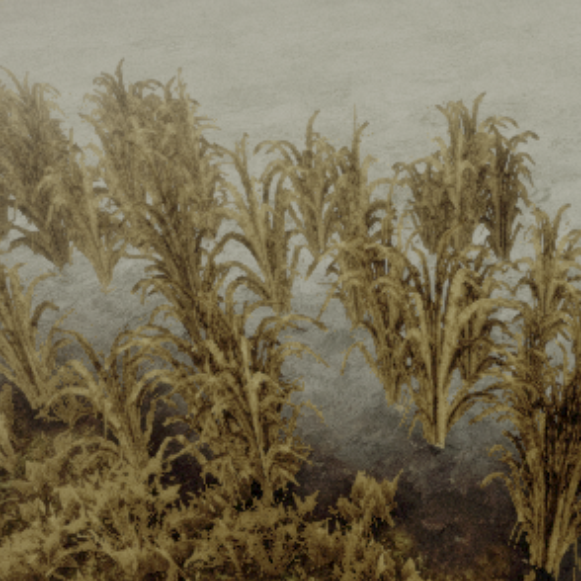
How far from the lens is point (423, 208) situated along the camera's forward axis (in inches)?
270

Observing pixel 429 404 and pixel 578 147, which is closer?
pixel 429 404

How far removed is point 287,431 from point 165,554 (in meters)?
1.04

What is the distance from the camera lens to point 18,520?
213 inches

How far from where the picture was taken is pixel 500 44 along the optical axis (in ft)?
42.0

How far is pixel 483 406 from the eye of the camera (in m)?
5.41

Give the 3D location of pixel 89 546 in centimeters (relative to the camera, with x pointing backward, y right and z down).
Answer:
(-471, -123, 160)

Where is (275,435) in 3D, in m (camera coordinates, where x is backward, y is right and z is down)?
(-4.84, -0.06, 1.00)

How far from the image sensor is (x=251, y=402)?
4467 millimetres

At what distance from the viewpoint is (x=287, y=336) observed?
6.54 m

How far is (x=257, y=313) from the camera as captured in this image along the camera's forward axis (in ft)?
22.8

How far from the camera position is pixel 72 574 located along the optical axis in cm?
498

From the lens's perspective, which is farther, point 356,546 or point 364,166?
point 364,166

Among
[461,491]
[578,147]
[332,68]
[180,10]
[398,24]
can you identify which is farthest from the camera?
[180,10]

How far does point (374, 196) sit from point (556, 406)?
5.25 m

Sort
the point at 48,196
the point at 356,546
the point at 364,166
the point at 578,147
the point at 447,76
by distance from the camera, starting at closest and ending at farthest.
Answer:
the point at 356,546 → the point at 364,166 → the point at 48,196 → the point at 578,147 → the point at 447,76

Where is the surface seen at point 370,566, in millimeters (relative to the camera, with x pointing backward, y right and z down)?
(-4467, 572, 1779)

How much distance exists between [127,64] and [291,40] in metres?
3.81

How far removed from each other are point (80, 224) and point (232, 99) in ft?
19.9

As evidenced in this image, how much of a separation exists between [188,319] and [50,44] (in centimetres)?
1465

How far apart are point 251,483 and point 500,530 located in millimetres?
1831

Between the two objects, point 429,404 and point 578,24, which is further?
point 578,24

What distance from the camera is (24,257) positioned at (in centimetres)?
860
